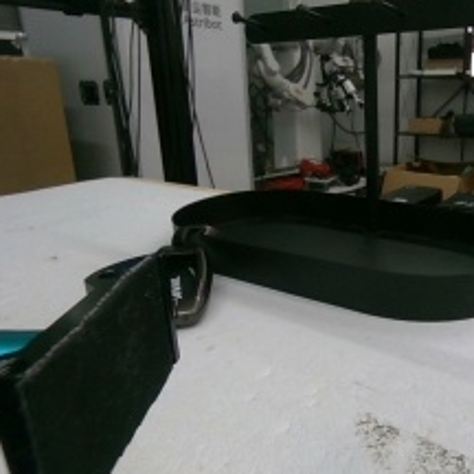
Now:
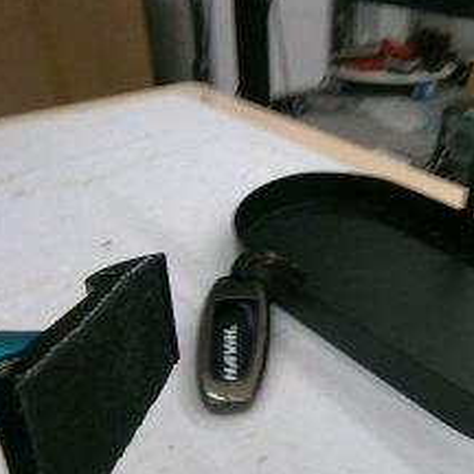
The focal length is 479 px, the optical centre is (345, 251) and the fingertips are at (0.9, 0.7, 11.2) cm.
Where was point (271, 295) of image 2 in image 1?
[210, 262]
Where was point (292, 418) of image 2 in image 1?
[235, 325]
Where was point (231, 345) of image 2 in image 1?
[177, 286]
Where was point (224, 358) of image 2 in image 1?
[171, 291]
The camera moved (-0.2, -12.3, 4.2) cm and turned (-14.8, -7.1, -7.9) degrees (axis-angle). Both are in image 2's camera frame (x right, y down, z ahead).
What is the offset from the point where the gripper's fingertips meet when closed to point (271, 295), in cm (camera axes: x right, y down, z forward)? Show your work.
In image 1: (210, 262)
Lens distortion: small
Corrected for the turn = (210, 262) rotated by (14.8, 7.1, 7.9) degrees = (277, 123)
Shift in y = 123 − 295 = -172 px
Pixels from centre = 123 − 251 = -128 px
Depth = (focal length × move down − pixels from centre × move ahead) ÷ shift = (479 × (-12.3) − (-128) × 4.2) ÷ (-172) = (-5891.7 − (-537.6)) ÷ (-172) = -5354.1 ÷ (-172) = 31.1 cm
Right of the camera = (x − centre x) × depth ÷ focal length = (271 − 345) × 31.1 ÷ 479 = -4.8 cm
Down from the camera = (y − centre y) × depth ÷ focal length = (295 − 251) × 31.1 ÷ 479 = 2.9 cm
From the fingertips = (right, down, depth) − fingertips = (-4.8, 2.9, 31.1) − (0.9, 0.7, 11.2) = (-5.7, 2.2, 19.9) cm
Would the fingertips close on that exact spot? no
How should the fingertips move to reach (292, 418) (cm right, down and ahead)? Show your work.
In image 1: (235, 325)
Lens distortion: small
Corrected for the turn = (235, 325) rotated by (14.8, 7.1, 7.9) degrees = (296, 189)
Shift in y = 189 − 418 = -229 px
Pixels from centre = 189 − 251 = -62 px
Depth = (focal length × move down − pixels from centre × move ahead) ÷ shift = (479 × (-12.3) − (-62) × 4.2) ÷ (-229) = (-5891.7 − (-260.4)) ÷ (-229) = -5631.3 ÷ (-229) = 24.6 cm
Right of the camera = (x − centre x) × depth ÷ focal length = (292 − 345) × 24.6 ÷ 479 = -2.7 cm
Down from the camera = (y − centre y) × depth ÷ focal length = (418 − 251) × 24.6 ÷ 479 = 8.6 cm
From the fingertips = (right, down, depth) − fingertips = (-2.7, 8.6, 24.6) − (0.9, 0.7, 11.2) = (-3.6, 7.9, 13.4) cm
Would the fingertips close on that exact spot? no
